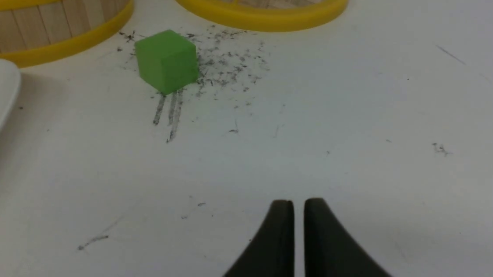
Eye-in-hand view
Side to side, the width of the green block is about 51 millimetres.
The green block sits 311 millimetres from the camera.
